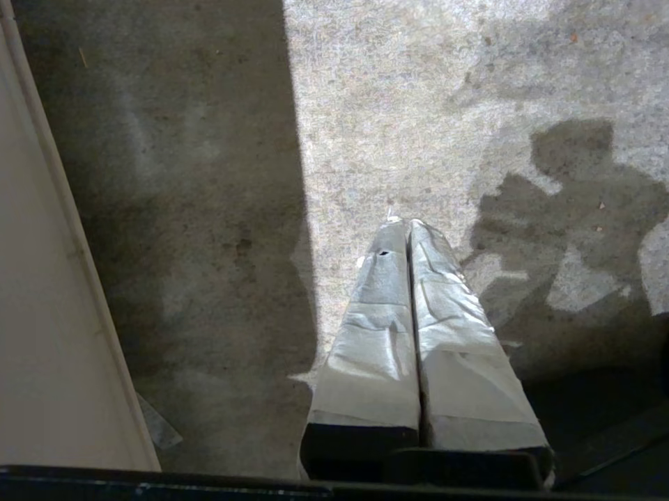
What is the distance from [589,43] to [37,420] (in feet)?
1.559

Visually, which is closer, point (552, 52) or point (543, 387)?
point (552, 52)

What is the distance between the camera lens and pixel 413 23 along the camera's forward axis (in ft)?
1.230

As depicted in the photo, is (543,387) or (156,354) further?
(156,354)

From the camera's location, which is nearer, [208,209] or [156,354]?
[208,209]

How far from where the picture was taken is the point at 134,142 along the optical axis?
442mm

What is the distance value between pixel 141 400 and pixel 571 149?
0.547 metres

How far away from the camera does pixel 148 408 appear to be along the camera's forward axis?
1.843 ft

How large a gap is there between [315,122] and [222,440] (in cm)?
41.2

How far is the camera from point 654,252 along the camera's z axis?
0.420 m

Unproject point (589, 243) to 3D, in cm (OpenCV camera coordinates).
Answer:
(24.9, -0.6, 42.5)

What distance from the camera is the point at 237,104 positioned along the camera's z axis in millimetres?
418

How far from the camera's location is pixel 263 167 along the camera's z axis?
1.432ft

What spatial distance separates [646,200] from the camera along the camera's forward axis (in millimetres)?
403

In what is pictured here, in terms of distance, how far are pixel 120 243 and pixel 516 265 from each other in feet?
1.340

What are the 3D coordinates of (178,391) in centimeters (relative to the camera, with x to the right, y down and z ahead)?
(-18.8, 17.1, 55.3)

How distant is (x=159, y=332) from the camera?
0.523 metres

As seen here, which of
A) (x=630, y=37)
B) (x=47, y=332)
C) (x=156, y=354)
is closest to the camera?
(x=47, y=332)

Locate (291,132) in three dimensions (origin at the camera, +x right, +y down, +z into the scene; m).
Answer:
(-0.039, -0.108, 0.421)

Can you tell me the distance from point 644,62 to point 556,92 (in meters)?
0.072

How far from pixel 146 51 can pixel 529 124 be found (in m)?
0.344

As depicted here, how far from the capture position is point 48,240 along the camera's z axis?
287 millimetres

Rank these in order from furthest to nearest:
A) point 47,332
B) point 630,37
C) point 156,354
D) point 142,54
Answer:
point 156,354, point 142,54, point 630,37, point 47,332
